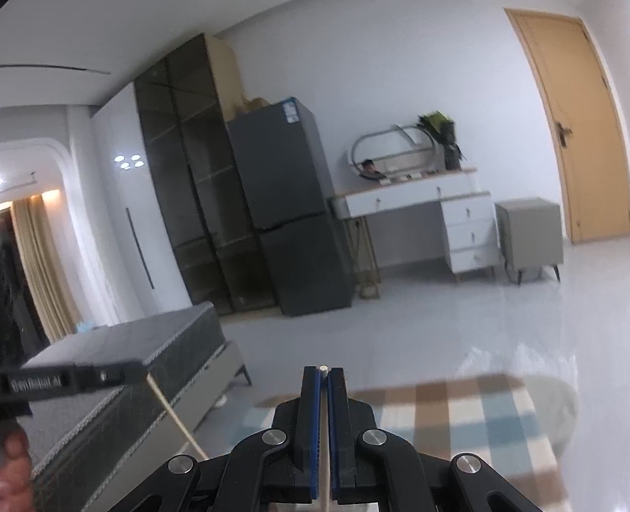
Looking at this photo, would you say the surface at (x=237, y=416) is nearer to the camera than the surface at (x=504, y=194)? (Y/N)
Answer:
Y.
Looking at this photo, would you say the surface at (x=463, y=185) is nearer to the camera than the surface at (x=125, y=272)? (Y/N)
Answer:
Y.
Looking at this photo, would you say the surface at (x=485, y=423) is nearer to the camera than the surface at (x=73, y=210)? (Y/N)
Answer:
Y.
